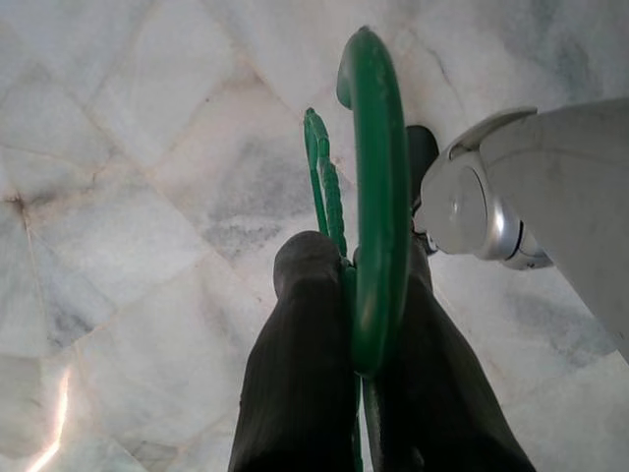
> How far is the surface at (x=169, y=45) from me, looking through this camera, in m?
I'd say 0.580 m.
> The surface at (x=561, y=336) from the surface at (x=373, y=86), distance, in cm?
I get 72.0 cm.
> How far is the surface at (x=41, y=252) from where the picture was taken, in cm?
Roughly 71.5 cm.
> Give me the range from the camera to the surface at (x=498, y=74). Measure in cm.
Estimated at 54.7 cm.
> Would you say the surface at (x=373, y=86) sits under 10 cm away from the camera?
yes
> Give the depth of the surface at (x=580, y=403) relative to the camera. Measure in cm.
I'd estimate 65.6 cm.
